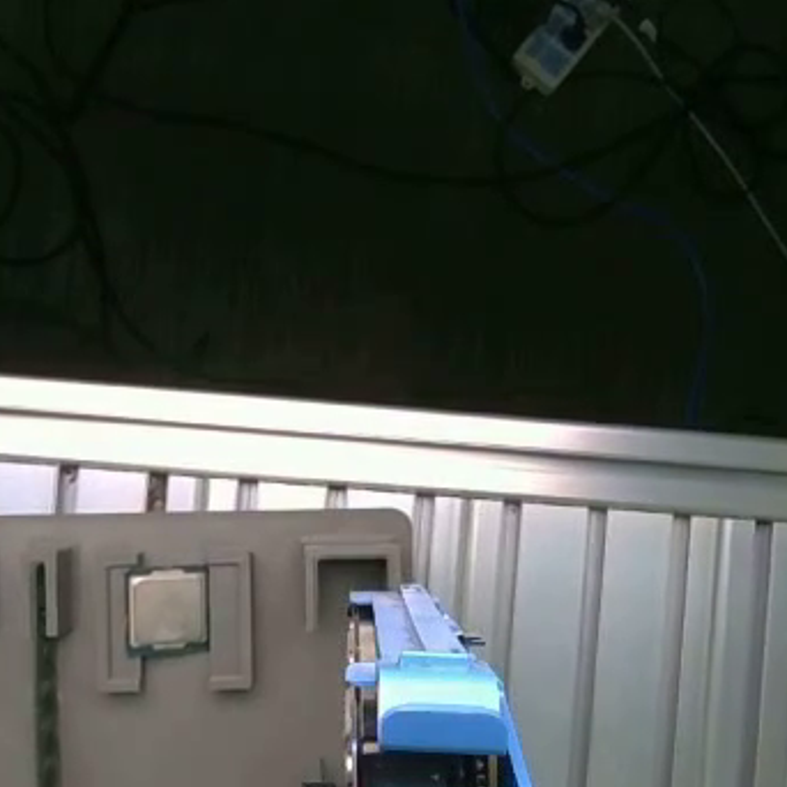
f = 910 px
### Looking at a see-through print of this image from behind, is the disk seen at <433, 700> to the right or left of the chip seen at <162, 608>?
left

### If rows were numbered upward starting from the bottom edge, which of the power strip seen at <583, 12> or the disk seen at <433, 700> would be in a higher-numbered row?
the power strip

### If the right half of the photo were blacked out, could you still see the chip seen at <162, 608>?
yes

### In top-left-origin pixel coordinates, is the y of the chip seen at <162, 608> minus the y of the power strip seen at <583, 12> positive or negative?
positive

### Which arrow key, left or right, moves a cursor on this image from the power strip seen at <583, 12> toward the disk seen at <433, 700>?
left

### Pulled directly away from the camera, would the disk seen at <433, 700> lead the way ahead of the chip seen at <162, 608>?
no

